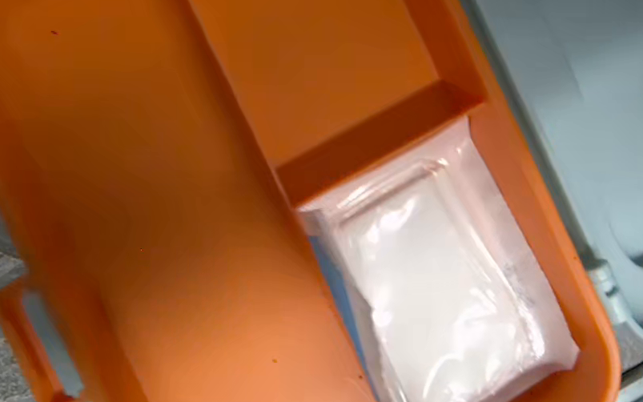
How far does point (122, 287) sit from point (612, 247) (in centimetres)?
18.5

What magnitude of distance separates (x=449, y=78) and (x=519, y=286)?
77mm

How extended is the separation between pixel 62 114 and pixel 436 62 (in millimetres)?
136

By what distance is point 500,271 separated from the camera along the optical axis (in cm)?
20.2

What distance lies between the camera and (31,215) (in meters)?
0.169

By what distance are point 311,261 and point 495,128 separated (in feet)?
0.260

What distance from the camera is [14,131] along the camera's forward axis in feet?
0.594

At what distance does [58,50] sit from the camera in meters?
0.187

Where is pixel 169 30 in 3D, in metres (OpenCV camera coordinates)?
(-0.055, -0.057, 0.192)

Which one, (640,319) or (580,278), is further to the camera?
(640,319)

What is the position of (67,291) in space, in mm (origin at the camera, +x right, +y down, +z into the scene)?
(-80, 26, 170)

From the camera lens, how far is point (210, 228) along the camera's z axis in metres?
0.195

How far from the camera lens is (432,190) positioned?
0.659 ft

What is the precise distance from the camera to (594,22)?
0.718ft

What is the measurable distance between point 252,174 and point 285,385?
0.073m

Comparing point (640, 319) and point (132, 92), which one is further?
point (640, 319)

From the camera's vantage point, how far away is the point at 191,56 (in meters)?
0.193

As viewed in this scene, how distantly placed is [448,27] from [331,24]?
4.3cm

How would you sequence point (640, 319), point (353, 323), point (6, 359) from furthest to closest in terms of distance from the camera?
1. point (6, 359)
2. point (640, 319)
3. point (353, 323)

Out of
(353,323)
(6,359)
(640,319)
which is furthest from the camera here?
(6,359)

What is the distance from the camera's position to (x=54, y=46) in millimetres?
187

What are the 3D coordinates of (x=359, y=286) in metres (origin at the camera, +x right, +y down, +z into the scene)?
(0.013, 0.028, 0.194)

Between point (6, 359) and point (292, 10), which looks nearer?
point (292, 10)
